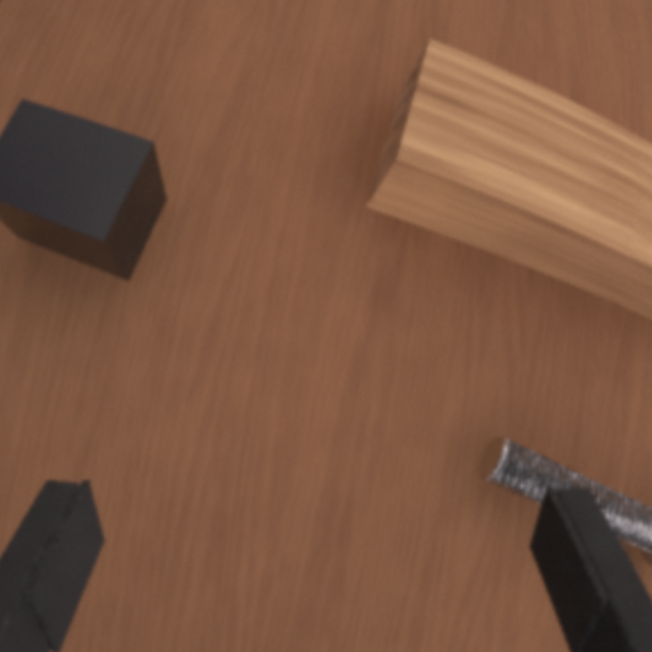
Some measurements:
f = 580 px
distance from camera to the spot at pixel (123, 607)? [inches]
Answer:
Close to 6.5 in.
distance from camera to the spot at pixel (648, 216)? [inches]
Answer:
Close to 7.1 in.
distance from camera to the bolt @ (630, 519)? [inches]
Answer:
Close to 7.0 in.
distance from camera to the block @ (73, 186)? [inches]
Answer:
Close to 5.7 in.
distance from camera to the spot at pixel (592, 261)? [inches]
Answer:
Close to 7.4 in.
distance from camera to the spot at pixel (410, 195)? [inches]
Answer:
Close to 7.3 in.
